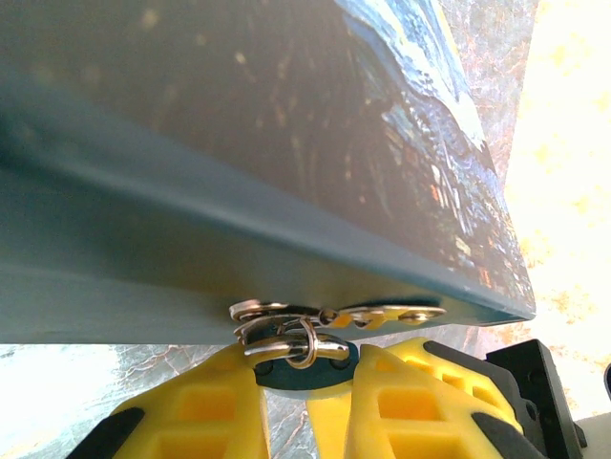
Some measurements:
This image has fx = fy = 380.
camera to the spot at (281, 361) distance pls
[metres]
0.09 m
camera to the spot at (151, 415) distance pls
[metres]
0.06 m
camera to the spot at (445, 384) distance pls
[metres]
0.07 m
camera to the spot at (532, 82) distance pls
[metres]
0.57 m
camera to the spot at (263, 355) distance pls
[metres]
0.08 m
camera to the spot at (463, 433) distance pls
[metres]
0.06 m
